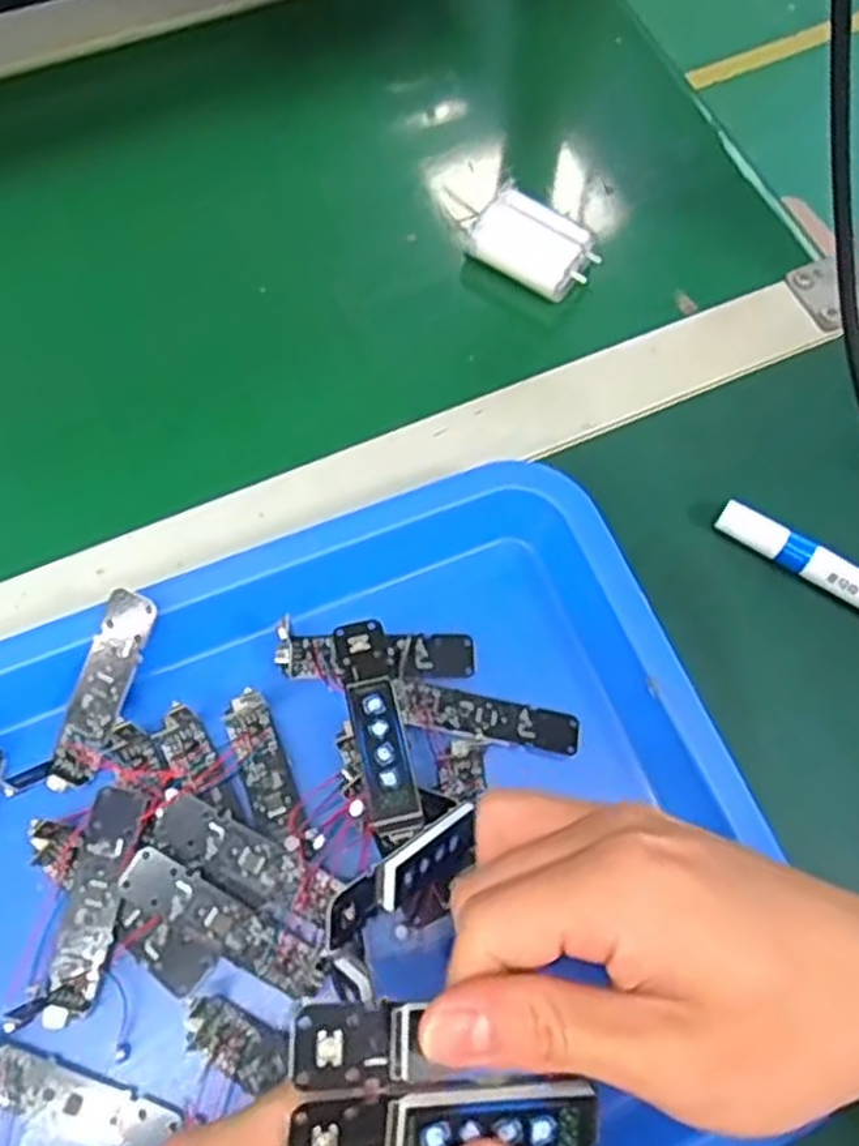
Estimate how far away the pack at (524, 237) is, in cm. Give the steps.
Endpoints: (471, 219), (585, 283)
Real span ≈ 6.5 cm
Apparent span = √((585 − 471)² + (283 − 219)²) = 131 px
Focal length ≈ 900 px
Distance = focal length × real span ÷ apparent span = 900 × 6.5 ÷ 131 = 44.7 cm
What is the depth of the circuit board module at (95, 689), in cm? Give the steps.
Endpoints: (138, 593), (62, 791)
Real span ≈ 8.1 cm
Apparent span = √((138 − 62)² + (791 − 593)²) = 212 px
Distance = focal length × real span ÷ apparent span = 900 × 8.1 ÷ 212 = 34.4 cm
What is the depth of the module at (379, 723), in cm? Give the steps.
Endpoints: (357, 622), (401, 843)
Real span ≈ 8.1 cm
Apparent span = √((401 − 357)² + (843 − 622)²) = 225 px
Distance = focal length × real span ÷ apparent span = 900 × 8.1 ÷ 225 = 32.4 cm
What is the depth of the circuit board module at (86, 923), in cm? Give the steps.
Endpoints: (122, 787), (62, 1029)
Real span ≈ 9.0 cm
Apparent span = √((122 − 62)² + (1029 − 787)²) = 249 px
Distance = focal length × real span ÷ apparent span = 900 × 9.0 ÷ 249 = 32.5 cm
